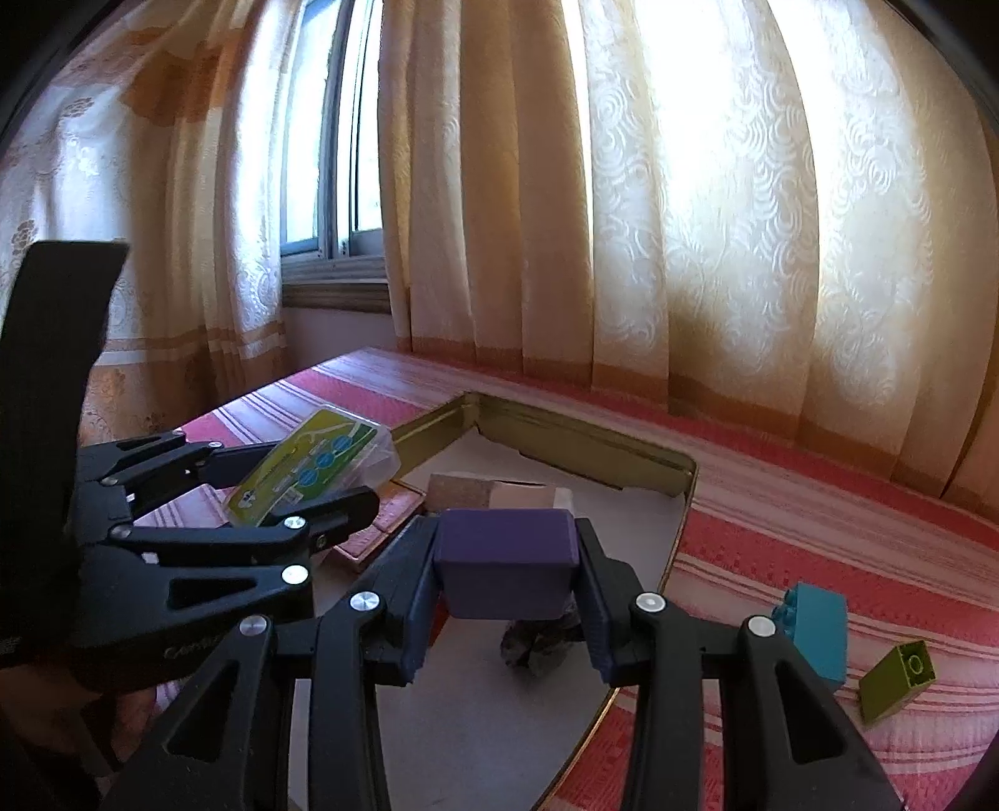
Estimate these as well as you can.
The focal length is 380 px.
1. Toward the purple block at x=504, y=564: does the striped cloth at x=778, y=516 go closer to the camera or farther from the camera?
A. closer
B. farther
A
2. Direction check: does moving the purple block at x=504, y=564 to the striped cloth at x=778, y=516 mean going left or right in the image?
A. left
B. right
B
3. In this gripper camera view, is the purple block at x=504, y=564 too wide to fit between fingers that open to 3 in?
A. No
B. Yes
A
